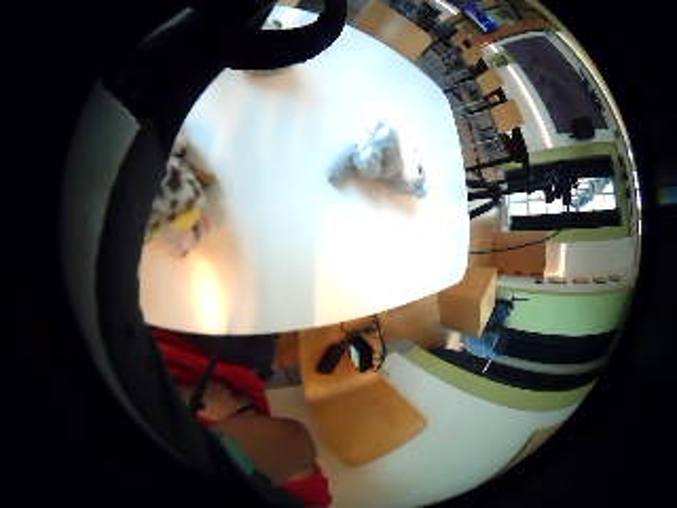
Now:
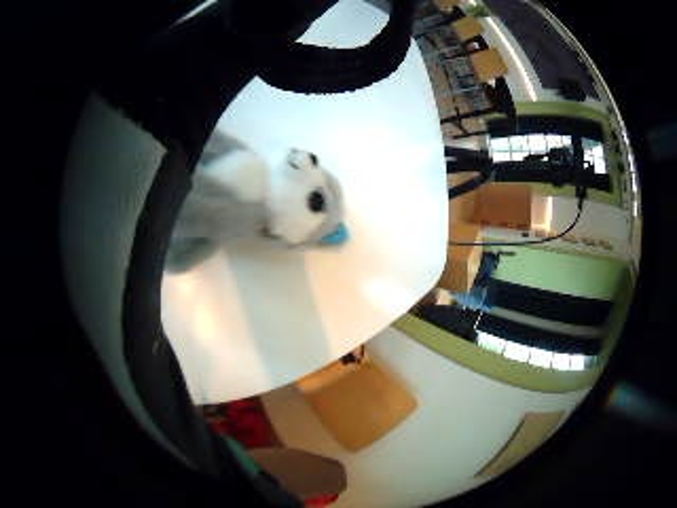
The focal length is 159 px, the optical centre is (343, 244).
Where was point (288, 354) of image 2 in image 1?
[366, 279]
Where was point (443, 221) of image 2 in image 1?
[463, 231]
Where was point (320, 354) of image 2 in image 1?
[383, 291]
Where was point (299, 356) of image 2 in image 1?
[371, 285]
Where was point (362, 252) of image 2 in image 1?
[416, 224]
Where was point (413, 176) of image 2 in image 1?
[443, 192]
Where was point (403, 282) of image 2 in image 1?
[437, 261]
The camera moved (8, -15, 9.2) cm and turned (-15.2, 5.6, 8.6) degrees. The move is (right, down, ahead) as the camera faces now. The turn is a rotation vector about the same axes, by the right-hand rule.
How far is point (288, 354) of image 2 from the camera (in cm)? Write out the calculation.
In image 1: (366, 279)
Lens distortion: too large to triangulate
Depth by eye ≈ 16.3 cm
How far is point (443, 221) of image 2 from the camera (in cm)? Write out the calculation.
In image 1: (463, 231)
Lens distortion: too large to triangulate
Depth by eye ≈ 32.7 cm
